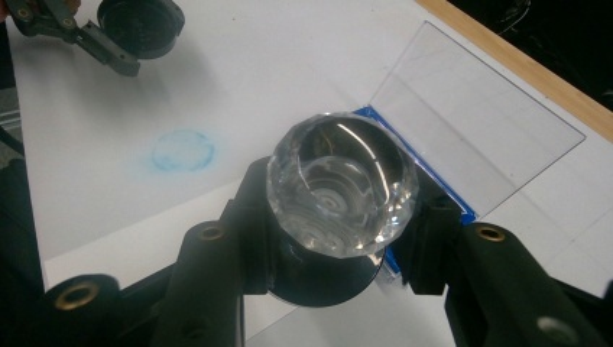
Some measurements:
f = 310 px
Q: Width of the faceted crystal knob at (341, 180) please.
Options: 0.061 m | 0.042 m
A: 0.042 m
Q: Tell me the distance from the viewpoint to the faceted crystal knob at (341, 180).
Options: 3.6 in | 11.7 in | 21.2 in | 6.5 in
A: 3.6 in
